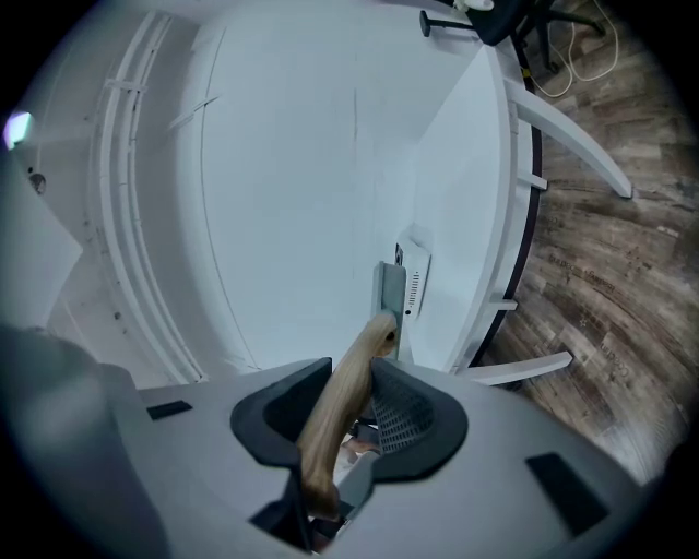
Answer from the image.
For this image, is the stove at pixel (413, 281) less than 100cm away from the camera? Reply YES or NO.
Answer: YES.
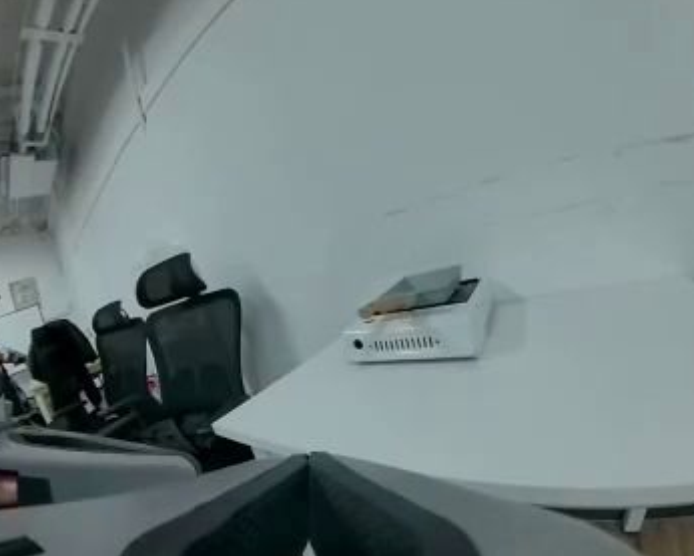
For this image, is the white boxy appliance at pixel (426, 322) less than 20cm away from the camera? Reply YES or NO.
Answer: NO.
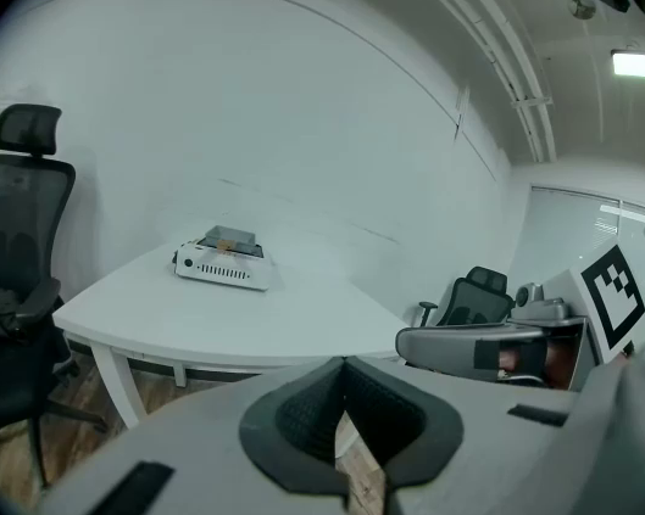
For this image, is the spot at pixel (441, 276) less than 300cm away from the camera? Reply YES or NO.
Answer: YES.
